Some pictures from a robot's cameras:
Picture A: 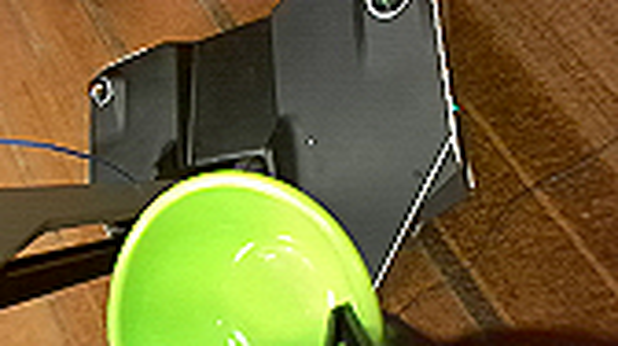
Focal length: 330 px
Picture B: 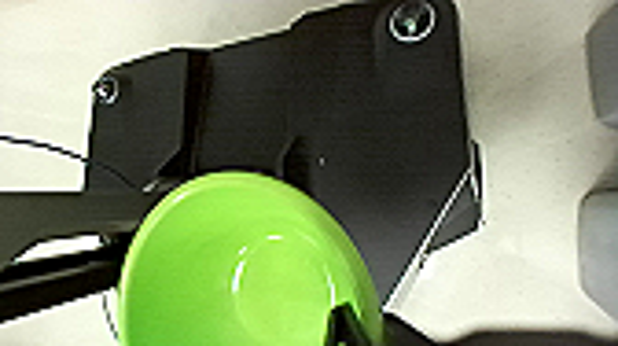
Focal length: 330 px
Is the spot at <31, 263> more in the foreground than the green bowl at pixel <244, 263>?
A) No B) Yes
A
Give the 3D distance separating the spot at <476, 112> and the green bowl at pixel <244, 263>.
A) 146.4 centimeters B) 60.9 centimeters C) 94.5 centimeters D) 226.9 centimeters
B
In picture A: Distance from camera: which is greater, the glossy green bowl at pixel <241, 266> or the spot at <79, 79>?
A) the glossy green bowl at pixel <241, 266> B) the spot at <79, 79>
B
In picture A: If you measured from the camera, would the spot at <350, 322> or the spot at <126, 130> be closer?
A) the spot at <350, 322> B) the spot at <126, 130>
A
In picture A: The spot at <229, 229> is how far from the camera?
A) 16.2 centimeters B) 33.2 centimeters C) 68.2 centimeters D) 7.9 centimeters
A
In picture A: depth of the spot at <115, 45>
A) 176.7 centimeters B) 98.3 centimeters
B
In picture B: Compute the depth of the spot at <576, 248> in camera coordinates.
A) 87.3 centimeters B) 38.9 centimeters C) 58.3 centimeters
C
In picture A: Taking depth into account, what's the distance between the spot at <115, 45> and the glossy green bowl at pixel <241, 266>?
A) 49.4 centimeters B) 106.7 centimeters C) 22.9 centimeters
B
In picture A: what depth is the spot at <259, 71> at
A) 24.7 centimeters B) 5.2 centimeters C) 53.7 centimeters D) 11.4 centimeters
C
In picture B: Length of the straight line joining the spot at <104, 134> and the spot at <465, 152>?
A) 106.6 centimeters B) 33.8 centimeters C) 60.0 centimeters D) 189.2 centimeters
C
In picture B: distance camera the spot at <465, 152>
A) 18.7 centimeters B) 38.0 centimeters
B
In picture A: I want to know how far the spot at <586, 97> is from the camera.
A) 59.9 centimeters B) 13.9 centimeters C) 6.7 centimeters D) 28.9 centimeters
A
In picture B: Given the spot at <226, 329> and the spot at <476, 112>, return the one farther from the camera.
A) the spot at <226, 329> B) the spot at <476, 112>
B
